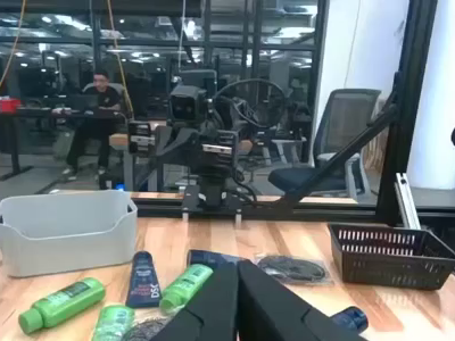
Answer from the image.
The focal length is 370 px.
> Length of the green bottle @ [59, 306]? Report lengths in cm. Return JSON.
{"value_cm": 9.8}
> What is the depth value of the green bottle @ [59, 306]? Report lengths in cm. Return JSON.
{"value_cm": 40.6}
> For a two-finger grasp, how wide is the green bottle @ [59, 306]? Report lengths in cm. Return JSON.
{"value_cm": 3.4}
